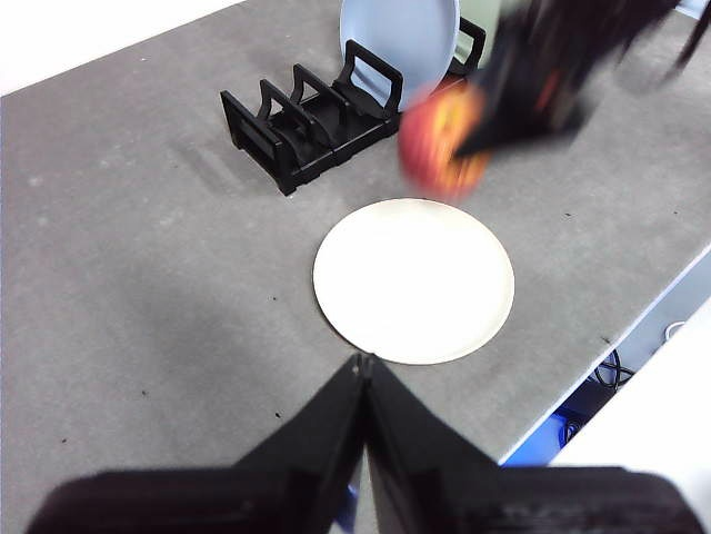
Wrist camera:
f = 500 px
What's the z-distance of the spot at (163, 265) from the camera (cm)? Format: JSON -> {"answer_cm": 53.9}
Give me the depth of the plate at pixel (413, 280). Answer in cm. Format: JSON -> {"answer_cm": 51.8}
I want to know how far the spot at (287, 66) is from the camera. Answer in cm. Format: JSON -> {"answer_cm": 74.6}
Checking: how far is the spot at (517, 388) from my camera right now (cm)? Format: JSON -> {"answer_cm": 45.9}
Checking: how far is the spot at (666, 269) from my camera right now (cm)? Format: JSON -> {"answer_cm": 53.4}
